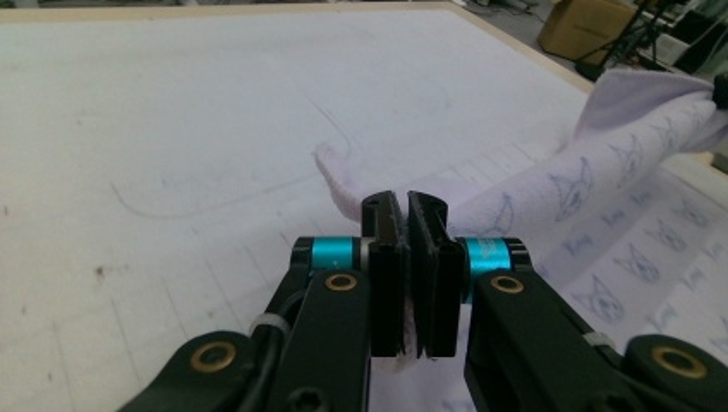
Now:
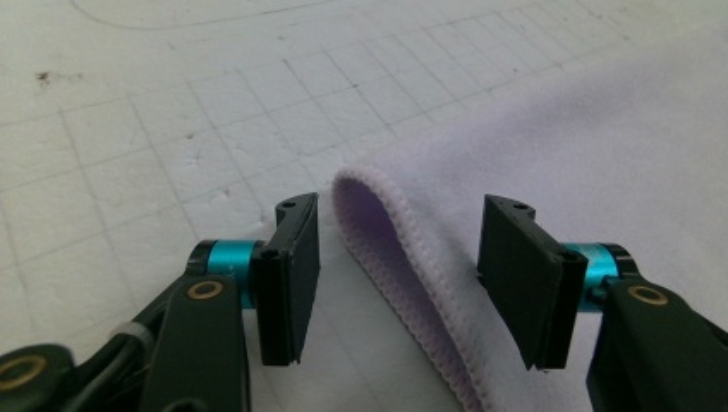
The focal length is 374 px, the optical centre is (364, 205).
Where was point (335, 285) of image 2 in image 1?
out of view
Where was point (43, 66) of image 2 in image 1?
[99, 261]
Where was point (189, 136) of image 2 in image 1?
[210, 314]
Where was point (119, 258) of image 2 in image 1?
out of view
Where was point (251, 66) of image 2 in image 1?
[256, 243]
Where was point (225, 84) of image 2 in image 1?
[237, 263]
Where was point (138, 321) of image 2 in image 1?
on the gripper
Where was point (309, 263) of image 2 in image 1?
on the gripper
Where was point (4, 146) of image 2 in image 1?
[71, 338]
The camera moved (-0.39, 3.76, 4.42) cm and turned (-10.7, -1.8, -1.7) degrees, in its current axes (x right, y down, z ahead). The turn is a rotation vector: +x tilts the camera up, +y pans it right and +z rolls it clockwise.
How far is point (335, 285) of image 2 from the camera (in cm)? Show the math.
Match in image 1: out of view, so can't triangulate
Depth by eye ≈ 10.8 cm
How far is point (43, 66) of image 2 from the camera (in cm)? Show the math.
Match in image 1: (99, 261)
Lens distortion: small
With the camera's turn undone = (99, 261) rotated by (10.7, 1.8, 1.7) degrees = (118, 183)
Parallax in y = 183 - 66 = 117 px
Pixels from centre = 183 - 205 = -22 px
Depth = (focal length × move down - pixels from centre × move ahead) / parallax = (374 × 3.76 - (-22) × 4.42) / 117 = (1406.24 - (-97.24)) / 117 = 1503.48 / 117 = 12.9 cm
